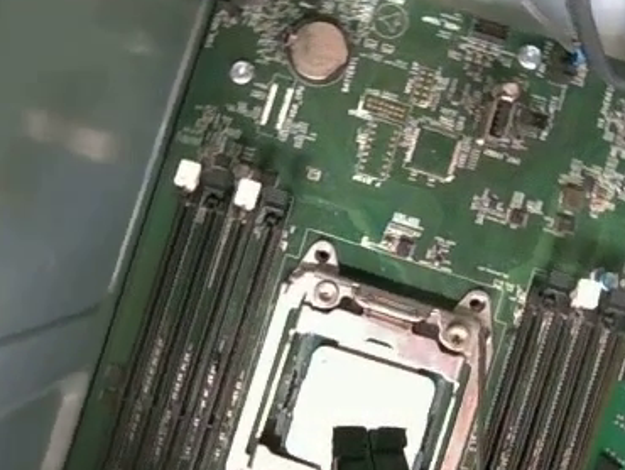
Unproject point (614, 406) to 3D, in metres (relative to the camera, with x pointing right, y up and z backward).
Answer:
(0.099, -0.056, -0.219)

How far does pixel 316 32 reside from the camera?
22.7 centimetres

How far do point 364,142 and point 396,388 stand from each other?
0.084m

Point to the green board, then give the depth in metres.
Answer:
(470, 141), 0.231 metres

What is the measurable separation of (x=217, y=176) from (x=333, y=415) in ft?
0.287

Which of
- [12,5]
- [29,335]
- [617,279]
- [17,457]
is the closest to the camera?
[12,5]

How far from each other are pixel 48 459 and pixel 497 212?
0.175 metres

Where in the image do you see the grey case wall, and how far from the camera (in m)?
(49, 90), 0.143 m

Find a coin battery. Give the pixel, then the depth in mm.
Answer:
[320,46], 227 mm

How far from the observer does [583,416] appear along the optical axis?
0.229 meters

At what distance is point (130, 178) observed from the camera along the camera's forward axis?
0.214m

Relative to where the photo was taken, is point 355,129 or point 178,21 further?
point 355,129

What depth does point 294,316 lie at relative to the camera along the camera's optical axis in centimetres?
23.3

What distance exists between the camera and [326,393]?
0.226 meters

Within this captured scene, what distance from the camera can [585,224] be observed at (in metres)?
0.230

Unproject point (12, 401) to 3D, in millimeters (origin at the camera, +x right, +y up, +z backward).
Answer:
(-79, -44, -180)

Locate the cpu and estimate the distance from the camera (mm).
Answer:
[360,396], 225 mm

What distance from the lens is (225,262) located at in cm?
23.2

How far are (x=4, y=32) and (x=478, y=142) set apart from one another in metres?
0.159

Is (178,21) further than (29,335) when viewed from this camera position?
Yes

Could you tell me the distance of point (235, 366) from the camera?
0.232 meters
